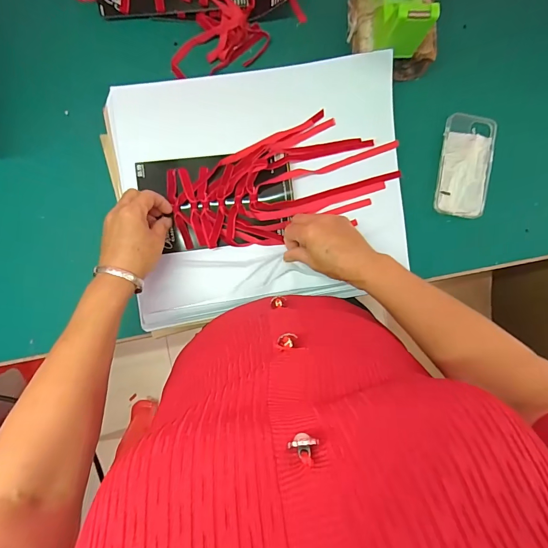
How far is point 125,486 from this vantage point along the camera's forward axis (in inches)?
6.00

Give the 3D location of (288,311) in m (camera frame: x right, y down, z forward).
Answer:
(0.015, 0.037, 0.341)

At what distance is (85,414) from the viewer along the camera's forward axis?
11.85 inches

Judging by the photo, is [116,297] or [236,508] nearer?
[236,508]

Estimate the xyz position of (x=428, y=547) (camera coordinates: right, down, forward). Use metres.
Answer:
(0.056, 0.100, 0.126)

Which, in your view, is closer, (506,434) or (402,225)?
(506,434)

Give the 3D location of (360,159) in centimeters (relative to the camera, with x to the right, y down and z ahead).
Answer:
(12.0, -15.8, 47.9)

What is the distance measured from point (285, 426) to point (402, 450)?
0.06 m

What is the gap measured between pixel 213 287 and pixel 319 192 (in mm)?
197

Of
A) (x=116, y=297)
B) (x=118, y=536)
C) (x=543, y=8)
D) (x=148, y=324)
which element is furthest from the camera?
(x=543, y=8)

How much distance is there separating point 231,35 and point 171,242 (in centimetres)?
30.7

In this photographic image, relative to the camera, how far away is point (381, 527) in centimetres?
13.2

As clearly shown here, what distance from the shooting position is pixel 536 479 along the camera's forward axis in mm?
146

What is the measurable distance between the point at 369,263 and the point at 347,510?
273 millimetres

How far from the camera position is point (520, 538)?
13.1 centimetres

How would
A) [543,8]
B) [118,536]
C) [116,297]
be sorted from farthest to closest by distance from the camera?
[543,8]
[116,297]
[118,536]

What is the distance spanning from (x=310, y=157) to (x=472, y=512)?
0.42 metres

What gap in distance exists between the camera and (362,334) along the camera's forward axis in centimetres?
31.4

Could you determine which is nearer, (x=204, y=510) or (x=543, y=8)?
(x=204, y=510)

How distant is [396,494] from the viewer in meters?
0.14

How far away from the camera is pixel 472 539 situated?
129 millimetres

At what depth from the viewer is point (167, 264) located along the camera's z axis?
1.518 feet

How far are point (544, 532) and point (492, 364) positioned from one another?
0.21 m
